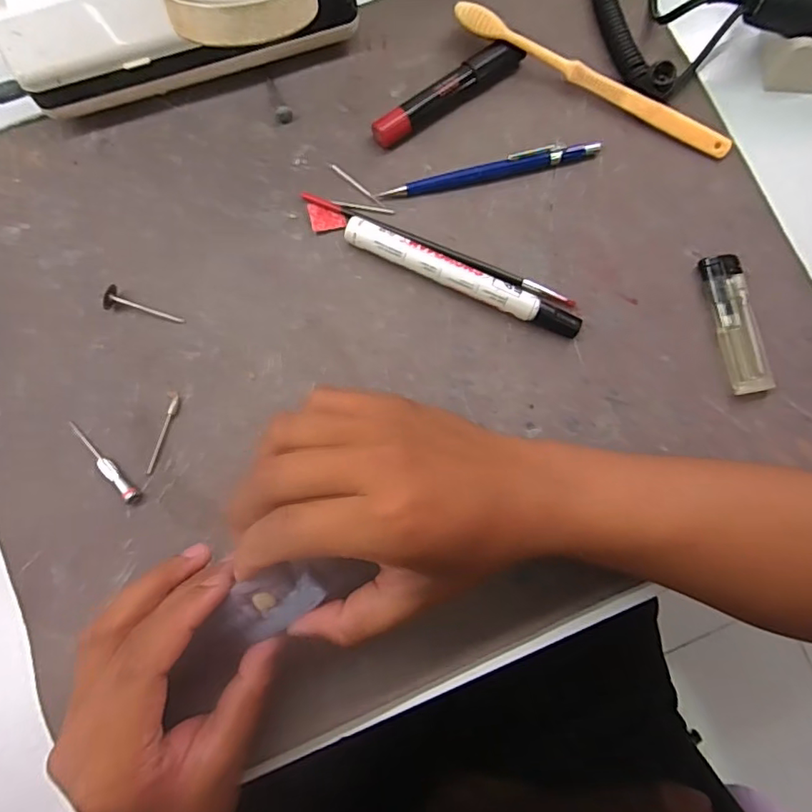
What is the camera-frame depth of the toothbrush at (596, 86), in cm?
32.7
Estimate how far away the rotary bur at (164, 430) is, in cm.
30.2
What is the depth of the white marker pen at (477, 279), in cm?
31.3
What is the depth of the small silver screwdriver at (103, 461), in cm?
29.7
